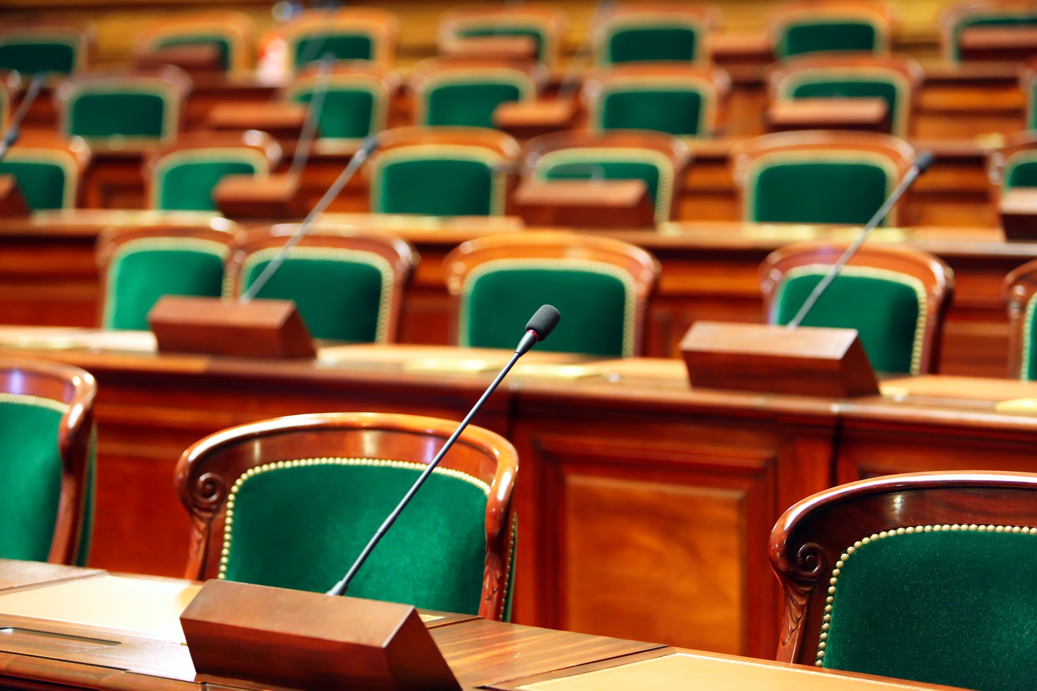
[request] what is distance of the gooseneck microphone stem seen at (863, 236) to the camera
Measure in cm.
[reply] 353.9 centimeters
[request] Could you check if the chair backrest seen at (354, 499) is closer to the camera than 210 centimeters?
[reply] No
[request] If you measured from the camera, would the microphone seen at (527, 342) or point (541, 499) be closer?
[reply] The microphone seen at (527, 342)
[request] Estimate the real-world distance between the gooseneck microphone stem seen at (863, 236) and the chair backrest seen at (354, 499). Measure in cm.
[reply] 127.4 centimeters
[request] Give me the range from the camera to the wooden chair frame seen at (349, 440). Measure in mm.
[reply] 2761 millimeters
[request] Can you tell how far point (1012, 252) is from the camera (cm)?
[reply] 435.7 centimeters
